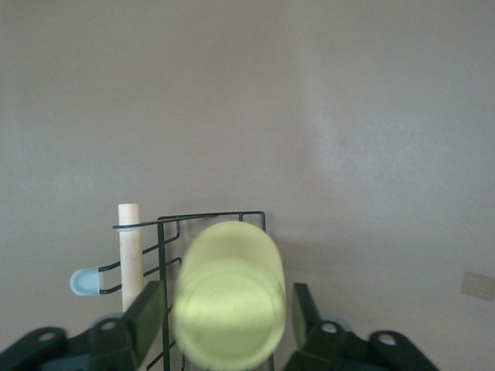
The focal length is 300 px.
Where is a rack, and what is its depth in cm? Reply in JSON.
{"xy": [174, 219], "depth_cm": 35.6}
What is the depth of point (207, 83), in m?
0.374
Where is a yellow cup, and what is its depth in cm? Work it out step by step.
Pixel: (229, 307)
Endpoints: (175, 296), (285, 296)
Span in pixels = 285 - 175 = 110 px
Real span ≈ 5.2 cm
Distance from the camera = focal length * real span / span in pixels = 300 * 5.2 / 110 = 14.2 cm
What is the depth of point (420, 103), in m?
0.324
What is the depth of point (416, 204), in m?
0.319
